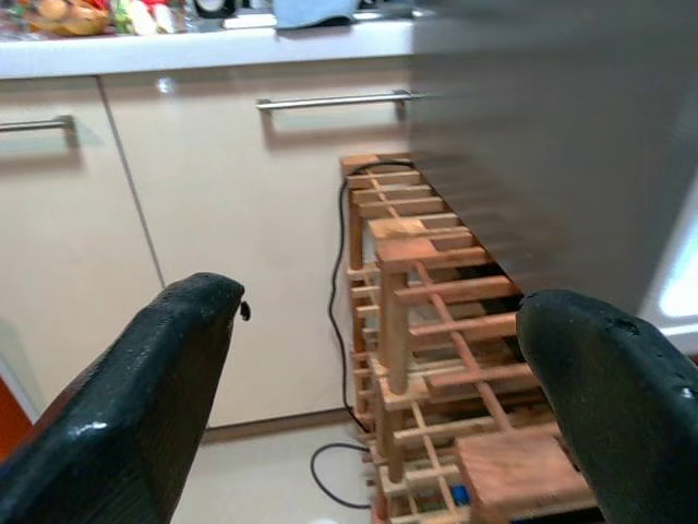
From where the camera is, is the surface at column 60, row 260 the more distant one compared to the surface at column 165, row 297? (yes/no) yes
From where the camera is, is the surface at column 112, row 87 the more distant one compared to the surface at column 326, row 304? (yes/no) no
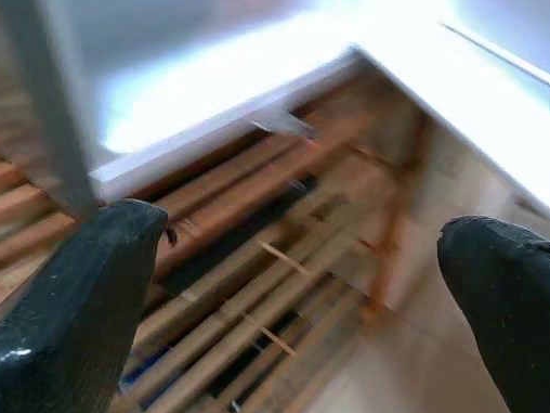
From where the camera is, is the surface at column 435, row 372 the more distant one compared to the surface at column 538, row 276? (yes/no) yes
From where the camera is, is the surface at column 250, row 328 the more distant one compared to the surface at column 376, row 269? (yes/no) no
